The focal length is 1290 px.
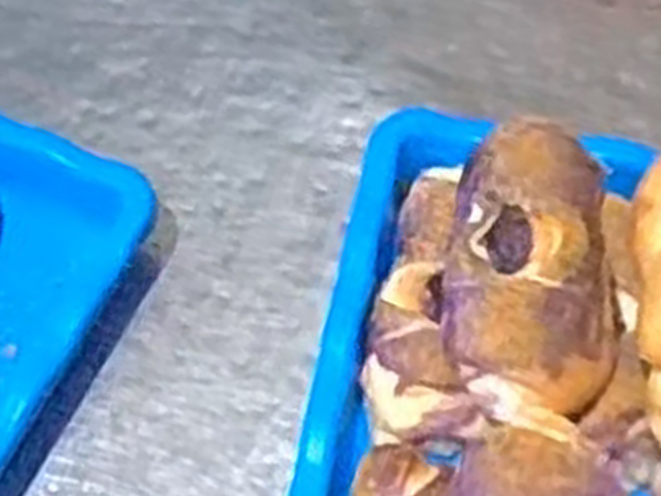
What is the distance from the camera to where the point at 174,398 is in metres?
0.517

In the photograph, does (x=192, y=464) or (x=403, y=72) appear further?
(x=403, y=72)

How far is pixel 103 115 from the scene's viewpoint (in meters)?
0.588

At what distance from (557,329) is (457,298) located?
0.039 meters

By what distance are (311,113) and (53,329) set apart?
0.161 meters

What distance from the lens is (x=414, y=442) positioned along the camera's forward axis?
1.562 ft

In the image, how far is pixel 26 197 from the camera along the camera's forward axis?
0.534 m

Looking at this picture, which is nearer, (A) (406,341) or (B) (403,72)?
(A) (406,341)

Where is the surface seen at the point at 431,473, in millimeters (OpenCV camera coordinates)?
(35, 80, 464)

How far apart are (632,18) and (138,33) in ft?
0.764

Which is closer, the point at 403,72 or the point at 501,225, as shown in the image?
the point at 501,225

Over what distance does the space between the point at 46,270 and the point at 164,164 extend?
0.080m

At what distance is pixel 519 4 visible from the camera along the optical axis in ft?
2.009

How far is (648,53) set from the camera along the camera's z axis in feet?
1.985

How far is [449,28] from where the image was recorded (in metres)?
0.602

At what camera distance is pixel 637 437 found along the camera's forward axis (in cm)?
47.5

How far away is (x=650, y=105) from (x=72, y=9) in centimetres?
27.6

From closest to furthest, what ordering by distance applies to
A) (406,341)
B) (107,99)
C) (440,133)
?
(406,341) < (440,133) < (107,99)

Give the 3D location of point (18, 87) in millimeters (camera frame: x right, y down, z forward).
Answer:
(-146, -75, 594)

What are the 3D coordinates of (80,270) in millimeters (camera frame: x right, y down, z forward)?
(-100, 9, 512)

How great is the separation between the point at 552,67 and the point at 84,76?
0.712 ft

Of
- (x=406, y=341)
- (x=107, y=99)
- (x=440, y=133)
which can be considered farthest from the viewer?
(x=107, y=99)

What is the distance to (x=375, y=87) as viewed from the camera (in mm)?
589
